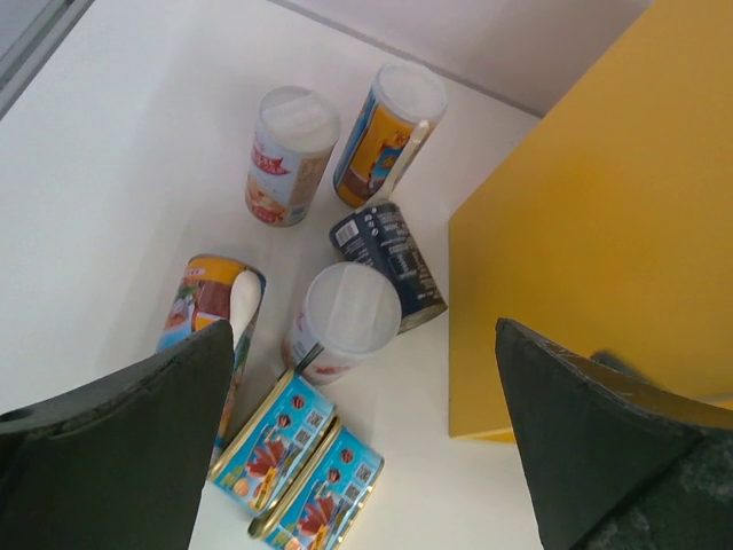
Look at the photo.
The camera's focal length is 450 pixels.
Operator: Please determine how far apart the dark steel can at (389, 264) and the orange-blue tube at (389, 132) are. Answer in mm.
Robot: 110 mm
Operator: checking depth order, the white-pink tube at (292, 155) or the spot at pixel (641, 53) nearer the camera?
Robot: the spot at pixel (641, 53)
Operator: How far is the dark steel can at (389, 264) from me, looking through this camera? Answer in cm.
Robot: 37.8 cm
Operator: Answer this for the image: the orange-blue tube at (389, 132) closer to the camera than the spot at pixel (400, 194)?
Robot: yes
